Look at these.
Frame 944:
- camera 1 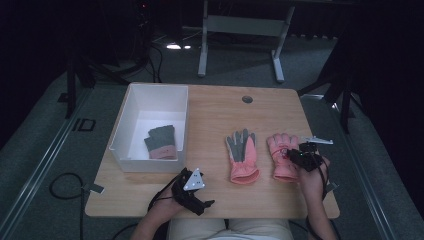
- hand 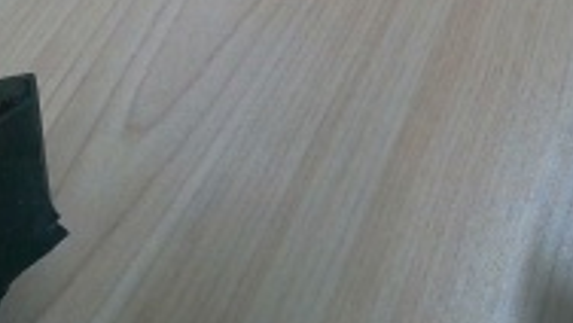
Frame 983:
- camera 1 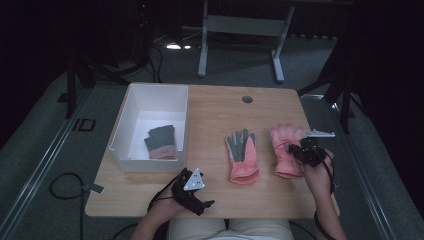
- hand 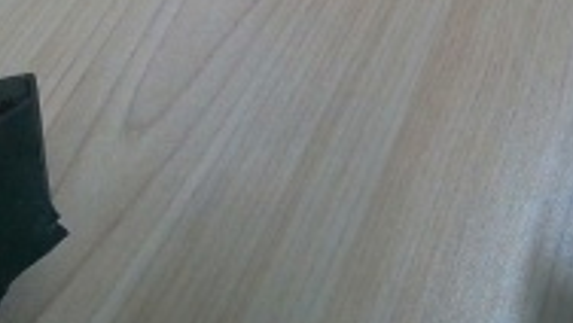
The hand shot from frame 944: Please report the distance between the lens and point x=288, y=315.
about 0.11 metres
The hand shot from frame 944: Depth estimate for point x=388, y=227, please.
about 0.12 metres
